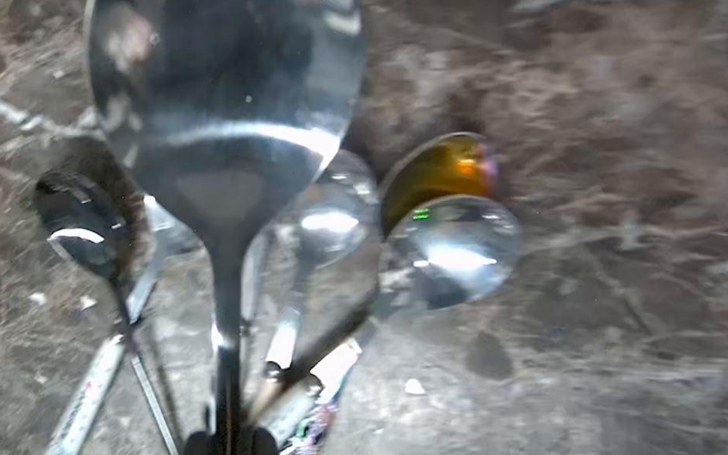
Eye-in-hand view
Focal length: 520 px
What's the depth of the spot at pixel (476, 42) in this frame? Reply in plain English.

The depth of the spot at pixel (476, 42) is 19.7 centimetres.

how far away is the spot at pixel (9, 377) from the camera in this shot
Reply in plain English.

The image puts the spot at pixel (9, 377) at a depth of 24.6 centimetres.

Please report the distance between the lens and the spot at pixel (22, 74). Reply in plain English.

The image puts the spot at pixel (22, 74) at a depth of 20.8 centimetres.

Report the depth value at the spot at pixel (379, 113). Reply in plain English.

Looking through the camera, the spot at pixel (379, 113) is about 20.5 centimetres away.

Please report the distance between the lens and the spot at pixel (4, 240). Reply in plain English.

The distance from the camera to the spot at pixel (4, 240) is 22.8 centimetres.

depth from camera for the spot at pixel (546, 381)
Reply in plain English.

The spot at pixel (546, 381) sits 22.5 centimetres from the camera.

